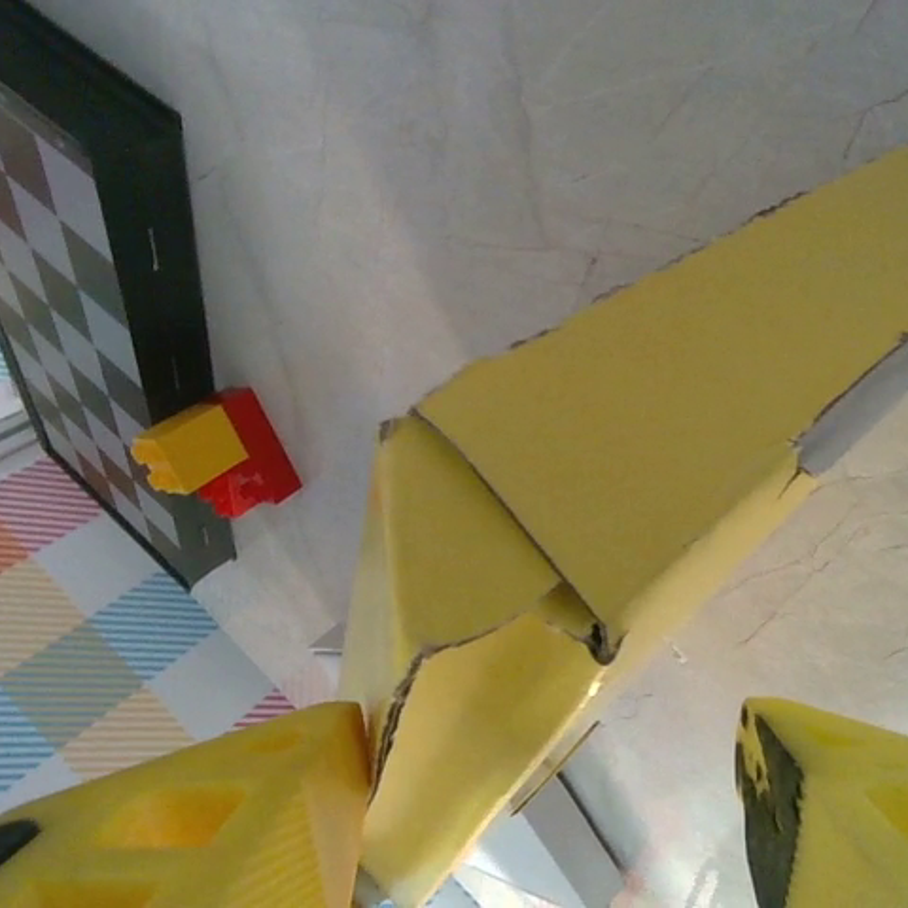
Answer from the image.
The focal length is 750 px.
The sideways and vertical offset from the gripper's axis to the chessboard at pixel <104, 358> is 235 millimetres left and 54 millimetres down.
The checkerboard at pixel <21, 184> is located 377 millimetres from the end effector's fingertips.
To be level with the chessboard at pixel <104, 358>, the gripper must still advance 307 millimetres.
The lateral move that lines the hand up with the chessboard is 235 millimetres left.
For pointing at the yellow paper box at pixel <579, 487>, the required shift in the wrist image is up.
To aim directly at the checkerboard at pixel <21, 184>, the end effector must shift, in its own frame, up.
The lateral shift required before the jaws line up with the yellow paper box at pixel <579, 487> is 3 millimetres right.
